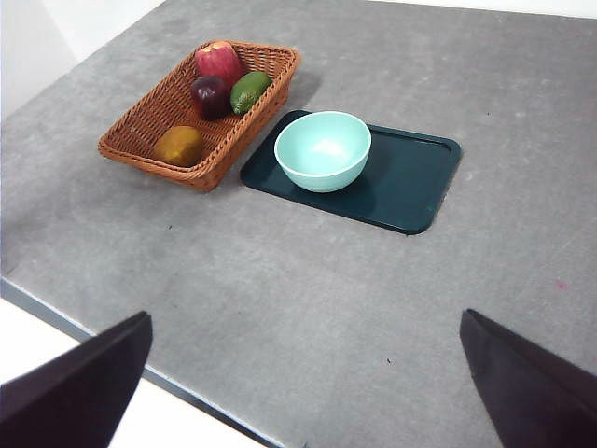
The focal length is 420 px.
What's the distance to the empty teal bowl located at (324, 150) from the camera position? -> 56.7 cm
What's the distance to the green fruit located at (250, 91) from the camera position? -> 61.7 cm
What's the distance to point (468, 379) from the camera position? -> 37.9 cm
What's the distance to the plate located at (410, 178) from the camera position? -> 53.5 cm
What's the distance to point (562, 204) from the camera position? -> 47.9 cm
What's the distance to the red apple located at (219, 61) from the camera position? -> 65.1 cm
